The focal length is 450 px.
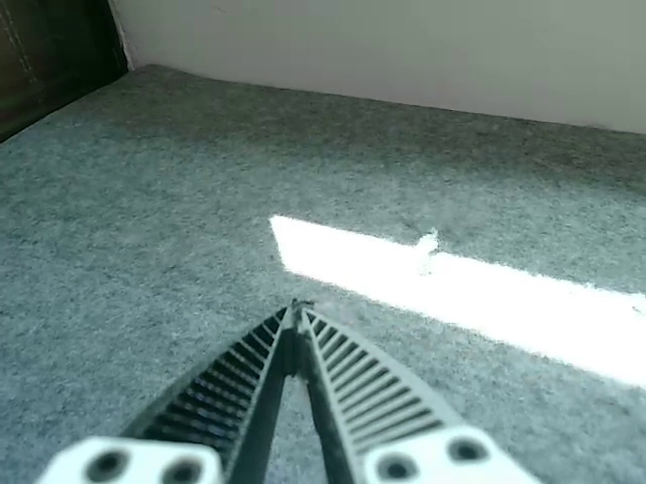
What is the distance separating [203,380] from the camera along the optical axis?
93mm

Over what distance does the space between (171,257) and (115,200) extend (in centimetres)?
9.1

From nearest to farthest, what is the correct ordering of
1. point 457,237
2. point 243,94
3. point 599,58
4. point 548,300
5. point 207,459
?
point 207,459 → point 548,300 → point 457,237 → point 599,58 → point 243,94

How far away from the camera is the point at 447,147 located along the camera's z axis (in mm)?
393

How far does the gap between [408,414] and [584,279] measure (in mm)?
235

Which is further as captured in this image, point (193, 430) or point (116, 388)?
point (116, 388)

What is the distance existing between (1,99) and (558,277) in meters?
0.509

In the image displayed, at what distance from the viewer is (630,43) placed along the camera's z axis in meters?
0.356

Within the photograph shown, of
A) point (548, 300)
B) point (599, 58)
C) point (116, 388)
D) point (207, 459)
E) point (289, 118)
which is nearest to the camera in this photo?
point (207, 459)

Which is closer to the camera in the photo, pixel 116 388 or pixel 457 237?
pixel 116 388

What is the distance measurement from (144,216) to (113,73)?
298mm

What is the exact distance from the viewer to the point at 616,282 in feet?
0.890

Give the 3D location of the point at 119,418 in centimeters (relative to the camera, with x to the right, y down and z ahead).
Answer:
(-9.9, 8.7, 22.3)

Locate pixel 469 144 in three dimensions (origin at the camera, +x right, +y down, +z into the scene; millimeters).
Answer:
(127, -82, 394)

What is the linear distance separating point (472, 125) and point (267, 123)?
0.631ft

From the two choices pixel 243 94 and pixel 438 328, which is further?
pixel 243 94

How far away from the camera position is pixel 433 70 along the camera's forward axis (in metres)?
0.429

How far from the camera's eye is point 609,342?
0.789 ft

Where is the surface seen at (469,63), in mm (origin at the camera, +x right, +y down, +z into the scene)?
(132, -160, 412)

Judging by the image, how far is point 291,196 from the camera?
35.2 centimetres

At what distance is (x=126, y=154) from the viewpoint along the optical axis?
0.410 meters

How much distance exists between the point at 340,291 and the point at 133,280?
0.435ft

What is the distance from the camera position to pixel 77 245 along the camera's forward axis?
32.1 centimetres
